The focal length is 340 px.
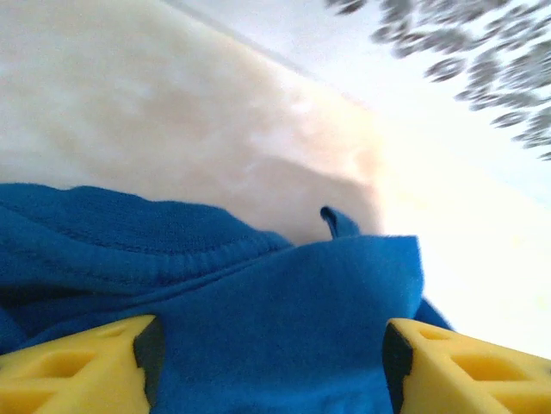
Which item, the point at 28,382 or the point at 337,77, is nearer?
the point at 28,382

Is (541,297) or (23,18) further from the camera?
(541,297)

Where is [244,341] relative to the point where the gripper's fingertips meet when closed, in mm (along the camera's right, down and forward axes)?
(-9, 7, 11)

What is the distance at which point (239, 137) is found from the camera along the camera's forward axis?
0.132 m

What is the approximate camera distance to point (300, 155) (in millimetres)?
148

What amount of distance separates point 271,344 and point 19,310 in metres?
0.070

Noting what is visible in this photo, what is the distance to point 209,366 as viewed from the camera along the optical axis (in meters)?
0.100

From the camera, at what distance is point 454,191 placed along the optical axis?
0.690 ft

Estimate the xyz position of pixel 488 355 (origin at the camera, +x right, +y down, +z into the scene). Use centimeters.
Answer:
(4.6, 3.1, 7.1)

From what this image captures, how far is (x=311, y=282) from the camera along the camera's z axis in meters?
0.114

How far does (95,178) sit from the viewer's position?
10.2 cm

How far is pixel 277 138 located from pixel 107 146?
66 mm

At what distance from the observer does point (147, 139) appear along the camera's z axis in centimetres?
11.3

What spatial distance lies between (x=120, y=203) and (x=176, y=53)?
0.061 metres

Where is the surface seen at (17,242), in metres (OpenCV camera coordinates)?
(-0.063, 0.008, 0.084)

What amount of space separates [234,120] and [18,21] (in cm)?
7.2

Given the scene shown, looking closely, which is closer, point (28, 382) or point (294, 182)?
point (28, 382)

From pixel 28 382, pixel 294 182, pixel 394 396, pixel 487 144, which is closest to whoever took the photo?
pixel 28 382

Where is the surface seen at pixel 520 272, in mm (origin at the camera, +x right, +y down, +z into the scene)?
(179, 45, 239)

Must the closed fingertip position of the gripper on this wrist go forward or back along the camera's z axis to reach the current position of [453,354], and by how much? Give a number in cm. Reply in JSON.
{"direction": "back", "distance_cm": 2.3}

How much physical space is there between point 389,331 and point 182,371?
0.060 meters

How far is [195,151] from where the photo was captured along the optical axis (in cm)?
12.1

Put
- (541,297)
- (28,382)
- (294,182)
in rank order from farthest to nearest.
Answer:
(541,297), (294,182), (28,382)

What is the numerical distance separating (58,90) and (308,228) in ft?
0.329

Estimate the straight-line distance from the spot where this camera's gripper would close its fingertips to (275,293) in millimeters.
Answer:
18

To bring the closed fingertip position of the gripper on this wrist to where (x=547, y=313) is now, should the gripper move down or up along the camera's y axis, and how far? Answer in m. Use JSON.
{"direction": "down", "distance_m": 0.043}

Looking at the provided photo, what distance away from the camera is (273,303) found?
0.109 metres
